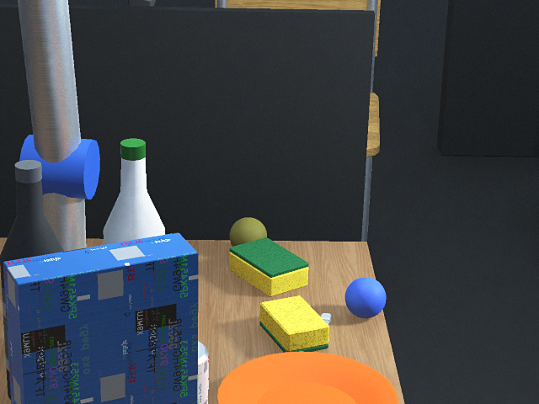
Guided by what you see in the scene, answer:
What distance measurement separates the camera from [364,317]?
1.833 meters

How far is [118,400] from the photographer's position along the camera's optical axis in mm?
1395

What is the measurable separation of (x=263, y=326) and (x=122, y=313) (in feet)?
1.562

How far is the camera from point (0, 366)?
1.703 metres

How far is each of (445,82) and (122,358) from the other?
303.2cm

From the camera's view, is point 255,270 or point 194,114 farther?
point 194,114

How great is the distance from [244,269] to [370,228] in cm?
190.0

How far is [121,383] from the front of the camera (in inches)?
54.68

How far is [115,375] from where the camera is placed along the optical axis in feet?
4.535

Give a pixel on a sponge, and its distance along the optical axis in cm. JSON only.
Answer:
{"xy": [269, 267], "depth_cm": 190.3}

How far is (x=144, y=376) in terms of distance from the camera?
4.587 feet

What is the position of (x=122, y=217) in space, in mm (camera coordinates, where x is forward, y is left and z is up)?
(1618, 178, -19)

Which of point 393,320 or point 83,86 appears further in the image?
point 393,320

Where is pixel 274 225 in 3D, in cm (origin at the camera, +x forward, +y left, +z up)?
(223.8, -0.9, -3.9)

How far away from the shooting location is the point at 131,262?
134.5cm

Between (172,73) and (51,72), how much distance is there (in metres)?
0.420

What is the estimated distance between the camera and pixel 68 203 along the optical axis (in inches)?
72.29

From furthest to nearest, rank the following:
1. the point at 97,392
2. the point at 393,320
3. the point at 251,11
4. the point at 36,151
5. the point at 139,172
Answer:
the point at 393,320
the point at 251,11
the point at 36,151
the point at 139,172
the point at 97,392
